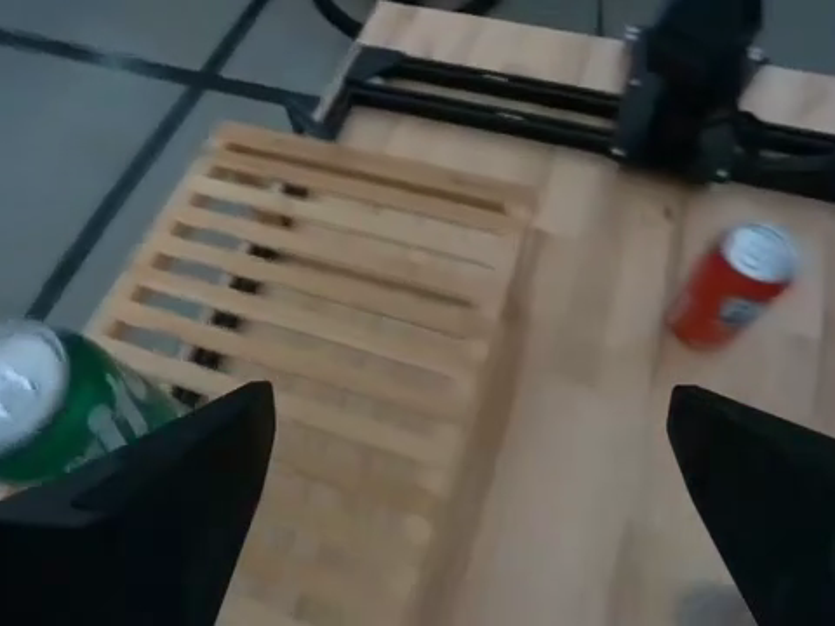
> The slim can at column 741, row 277 — how wide is it in reality in millimetres? Digits only.
59
> From this vantage point, how far off is the green aluminium can at column 35, row 402 in millimetres? Digits only.
210
> I need the length of the slim can at column 741, row 277. I need it in millimetres. Digits only.
126
> What is the true 3D distance from the slim can at column 741, row 277 to the green aluminium can at column 35, row 402 in millimetres? Digits only.
430
